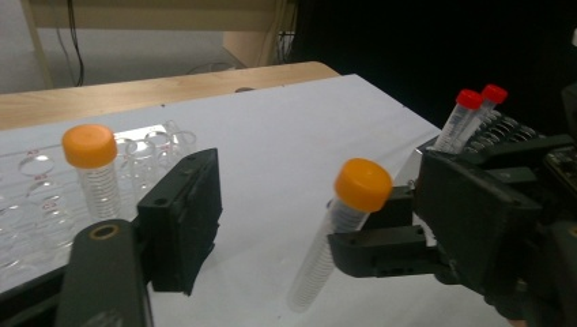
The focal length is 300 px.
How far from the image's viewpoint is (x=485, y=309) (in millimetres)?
261

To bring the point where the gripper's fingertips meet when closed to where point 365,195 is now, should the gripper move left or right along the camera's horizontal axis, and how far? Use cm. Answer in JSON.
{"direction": "right", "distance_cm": 1.9}

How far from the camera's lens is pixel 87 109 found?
1.188 feet

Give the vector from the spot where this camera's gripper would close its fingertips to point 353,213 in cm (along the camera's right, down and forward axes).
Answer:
(1.6, 1.2, 0.4)

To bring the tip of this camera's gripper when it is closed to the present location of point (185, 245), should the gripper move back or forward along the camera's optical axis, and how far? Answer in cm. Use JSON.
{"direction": "back", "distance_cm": 3.8}

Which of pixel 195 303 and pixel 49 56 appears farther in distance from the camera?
pixel 49 56

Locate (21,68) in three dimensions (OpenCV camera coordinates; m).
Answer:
(-1.355, -0.480, 1.489)

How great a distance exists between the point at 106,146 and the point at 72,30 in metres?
1.405

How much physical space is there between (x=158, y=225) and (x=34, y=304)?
0.027 m

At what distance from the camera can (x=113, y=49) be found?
184.9cm

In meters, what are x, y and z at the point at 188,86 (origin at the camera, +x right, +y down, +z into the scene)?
(-0.155, -0.120, 0.458)

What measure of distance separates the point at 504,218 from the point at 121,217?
0.178m

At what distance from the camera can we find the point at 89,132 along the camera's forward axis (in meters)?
0.136

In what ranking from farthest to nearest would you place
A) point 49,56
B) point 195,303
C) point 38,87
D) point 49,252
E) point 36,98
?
point 49,56 > point 38,87 > point 36,98 > point 195,303 > point 49,252

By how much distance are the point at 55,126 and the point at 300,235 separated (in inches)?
10.75

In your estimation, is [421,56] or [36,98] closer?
[36,98]

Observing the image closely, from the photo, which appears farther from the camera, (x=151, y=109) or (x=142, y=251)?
(x=151, y=109)

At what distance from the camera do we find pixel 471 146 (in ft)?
1.096

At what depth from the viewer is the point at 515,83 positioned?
0.820m

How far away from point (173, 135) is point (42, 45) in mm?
1474

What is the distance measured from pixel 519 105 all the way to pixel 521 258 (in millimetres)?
983

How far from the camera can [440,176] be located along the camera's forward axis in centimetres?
8.8

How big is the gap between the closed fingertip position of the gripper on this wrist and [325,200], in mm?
207

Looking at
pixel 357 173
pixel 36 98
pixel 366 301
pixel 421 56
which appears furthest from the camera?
pixel 421 56

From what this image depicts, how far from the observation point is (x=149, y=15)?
4.343 feet

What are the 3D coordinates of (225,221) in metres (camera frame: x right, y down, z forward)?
(-0.057, 0.052, 0.266)

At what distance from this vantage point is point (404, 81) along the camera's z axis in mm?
1089
